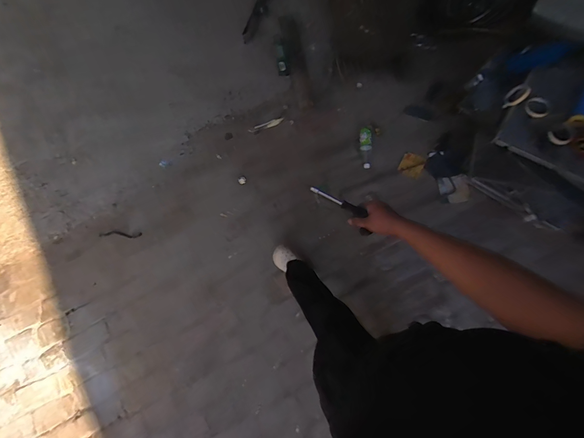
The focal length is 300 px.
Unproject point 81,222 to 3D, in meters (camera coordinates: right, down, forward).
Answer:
(-1.159, 0.017, 1.643)

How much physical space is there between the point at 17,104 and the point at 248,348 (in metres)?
1.943

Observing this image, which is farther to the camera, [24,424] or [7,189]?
[7,189]

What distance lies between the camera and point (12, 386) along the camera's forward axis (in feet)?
4.899

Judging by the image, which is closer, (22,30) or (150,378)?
(150,378)

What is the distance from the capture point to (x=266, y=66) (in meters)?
1.670

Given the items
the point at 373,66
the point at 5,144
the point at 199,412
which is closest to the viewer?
the point at 199,412

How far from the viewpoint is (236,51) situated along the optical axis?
2046 mm

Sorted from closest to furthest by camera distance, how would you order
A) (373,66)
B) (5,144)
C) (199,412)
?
(199,412), (373,66), (5,144)

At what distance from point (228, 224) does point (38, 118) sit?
1.300m

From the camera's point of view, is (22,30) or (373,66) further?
(22,30)

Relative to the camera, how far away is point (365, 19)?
1.367 meters

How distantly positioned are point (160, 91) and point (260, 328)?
1462 millimetres

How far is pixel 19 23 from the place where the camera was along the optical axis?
1804mm

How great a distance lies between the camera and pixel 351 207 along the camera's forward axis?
25.95 inches

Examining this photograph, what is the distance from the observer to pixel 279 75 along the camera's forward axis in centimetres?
167.8

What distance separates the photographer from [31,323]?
61.03 inches

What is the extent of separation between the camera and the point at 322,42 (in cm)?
167.7

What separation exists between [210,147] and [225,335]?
3.283 feet

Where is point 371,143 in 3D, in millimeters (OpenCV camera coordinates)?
(411, -388, 1542)

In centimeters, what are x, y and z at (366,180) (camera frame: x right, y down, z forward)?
(38.8, -19.9, 155.7)

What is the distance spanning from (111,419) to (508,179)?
82.14 inches

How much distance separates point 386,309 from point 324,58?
1.359 m
